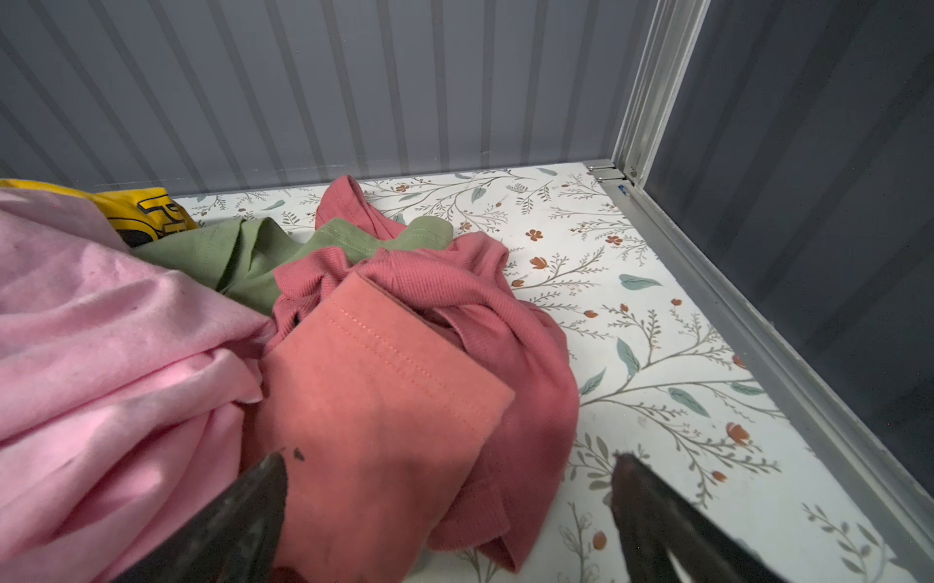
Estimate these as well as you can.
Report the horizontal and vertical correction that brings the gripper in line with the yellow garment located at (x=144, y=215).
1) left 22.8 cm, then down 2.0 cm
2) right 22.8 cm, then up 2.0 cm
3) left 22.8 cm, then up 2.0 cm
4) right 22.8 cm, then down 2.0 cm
3
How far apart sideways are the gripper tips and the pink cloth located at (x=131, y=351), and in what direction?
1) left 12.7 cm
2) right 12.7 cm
1
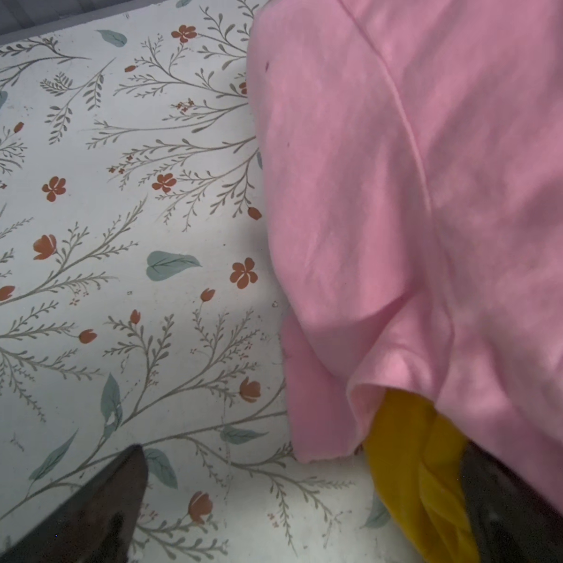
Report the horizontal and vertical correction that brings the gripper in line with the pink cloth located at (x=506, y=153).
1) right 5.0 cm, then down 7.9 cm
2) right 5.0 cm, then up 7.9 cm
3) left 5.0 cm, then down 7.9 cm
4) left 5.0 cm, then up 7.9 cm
2
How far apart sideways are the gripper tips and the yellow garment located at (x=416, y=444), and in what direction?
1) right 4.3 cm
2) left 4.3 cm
1
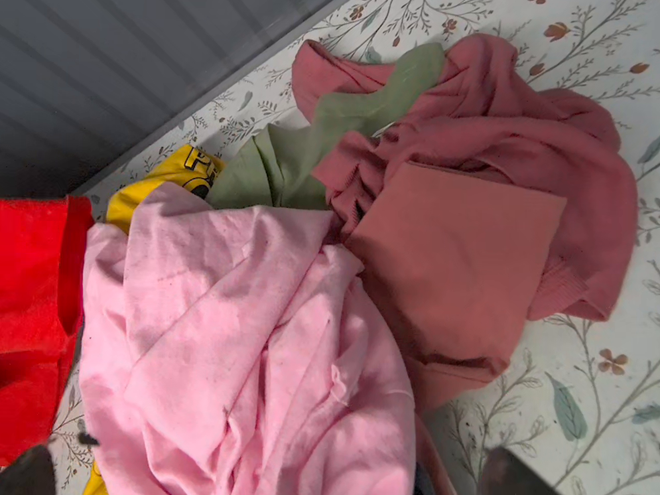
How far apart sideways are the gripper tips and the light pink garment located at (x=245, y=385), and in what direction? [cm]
Left 1.1 cm
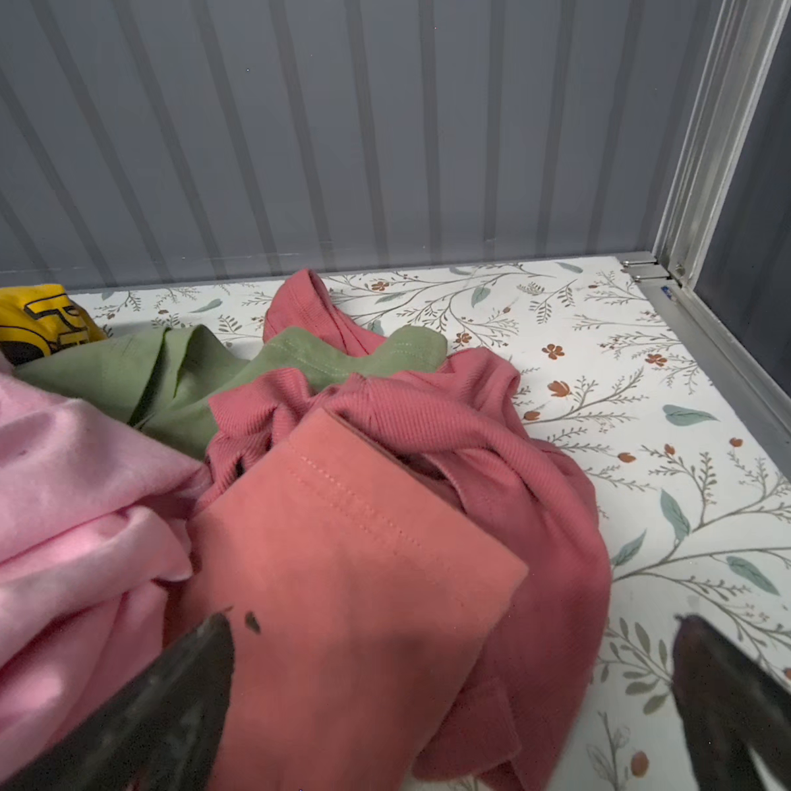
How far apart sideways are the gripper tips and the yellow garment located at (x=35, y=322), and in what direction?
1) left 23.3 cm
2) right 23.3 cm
1
